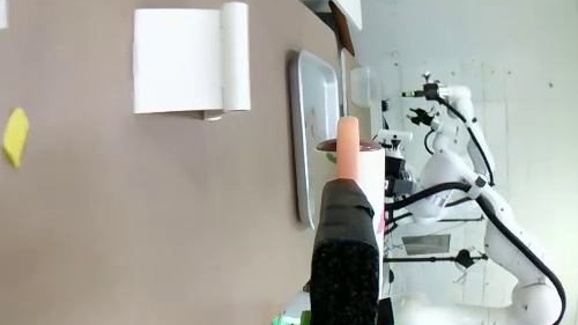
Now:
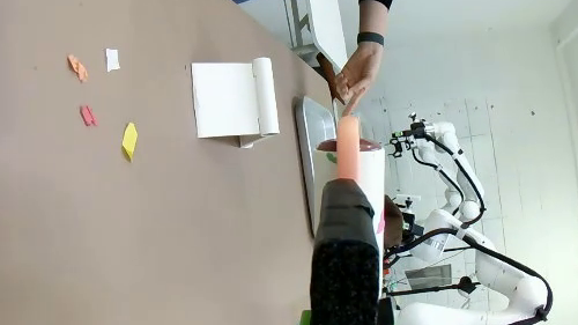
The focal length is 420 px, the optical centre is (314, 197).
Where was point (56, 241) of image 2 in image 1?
out of view
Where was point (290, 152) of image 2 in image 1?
[278, 117]
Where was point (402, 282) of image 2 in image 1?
[398, 247]
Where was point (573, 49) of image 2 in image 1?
out of view
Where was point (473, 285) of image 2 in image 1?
[471, 259]
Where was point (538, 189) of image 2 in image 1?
[548, 165]
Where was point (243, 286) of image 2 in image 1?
[197, 301]
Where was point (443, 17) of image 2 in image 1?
out of view
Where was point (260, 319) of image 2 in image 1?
out of view
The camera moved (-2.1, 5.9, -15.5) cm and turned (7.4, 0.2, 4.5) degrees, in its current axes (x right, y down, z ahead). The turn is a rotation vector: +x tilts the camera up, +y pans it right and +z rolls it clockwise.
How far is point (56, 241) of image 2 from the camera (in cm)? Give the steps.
Match in image 1: out of view, so can't triangulate
Depth by eye ≈ 28.9 cm
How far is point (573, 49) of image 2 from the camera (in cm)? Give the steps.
Match in image 1: out of view, so can't triangulate
Depth by eye ≈ 294.7 cm
